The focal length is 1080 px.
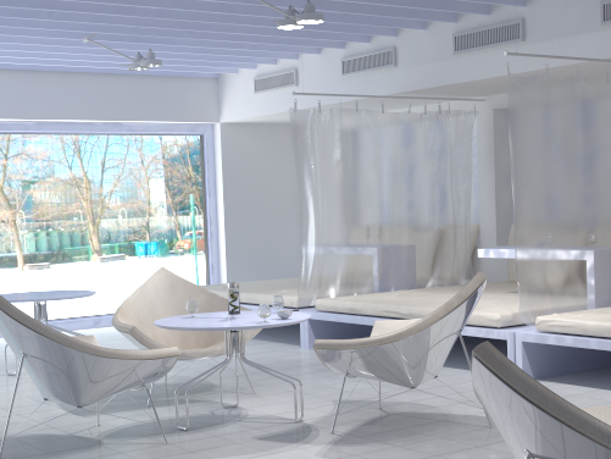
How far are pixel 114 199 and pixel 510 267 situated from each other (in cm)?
518

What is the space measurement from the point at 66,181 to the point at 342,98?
400cm

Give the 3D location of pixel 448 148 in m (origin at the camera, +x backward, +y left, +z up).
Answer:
(-9.18, -1.20, 0.68)

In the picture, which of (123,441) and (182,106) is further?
(182,106)

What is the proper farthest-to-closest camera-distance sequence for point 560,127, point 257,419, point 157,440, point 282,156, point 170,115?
point 282,156, point 170,115, point 560,127, point 257,419, point 157,440

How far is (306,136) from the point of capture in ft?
27.5

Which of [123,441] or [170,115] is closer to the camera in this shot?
[123,441]

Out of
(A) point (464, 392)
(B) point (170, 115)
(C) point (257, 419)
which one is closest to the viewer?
(C) point (257, 419)

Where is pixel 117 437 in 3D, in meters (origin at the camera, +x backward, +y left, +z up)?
(-5.31, 0.93, -1.03)

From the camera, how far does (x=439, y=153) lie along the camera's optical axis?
917 centimetres

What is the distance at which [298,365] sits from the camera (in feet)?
24.7

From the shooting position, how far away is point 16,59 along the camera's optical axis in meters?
9.54

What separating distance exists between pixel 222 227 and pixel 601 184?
5080mm

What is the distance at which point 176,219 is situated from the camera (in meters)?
12.9

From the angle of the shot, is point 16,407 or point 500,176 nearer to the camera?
point 16,407

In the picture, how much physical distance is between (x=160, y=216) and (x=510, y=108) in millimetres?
6931

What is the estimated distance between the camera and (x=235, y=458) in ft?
15.6

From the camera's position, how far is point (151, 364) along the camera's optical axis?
498 cm

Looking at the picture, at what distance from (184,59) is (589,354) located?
15.3ft

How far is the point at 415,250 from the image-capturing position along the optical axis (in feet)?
29.6

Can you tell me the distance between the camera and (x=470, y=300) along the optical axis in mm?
5163

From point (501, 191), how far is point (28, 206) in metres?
5.30

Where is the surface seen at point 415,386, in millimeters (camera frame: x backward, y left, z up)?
(-5196, -530, -757)
